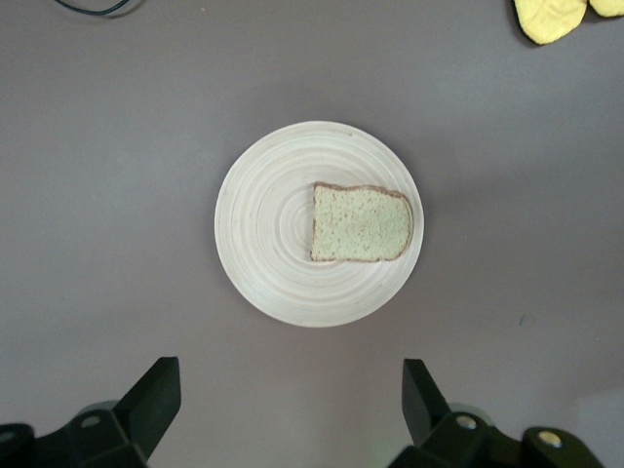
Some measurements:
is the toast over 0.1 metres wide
Yep.
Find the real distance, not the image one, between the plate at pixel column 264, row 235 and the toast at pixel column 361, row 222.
It's about 0.146 metres.
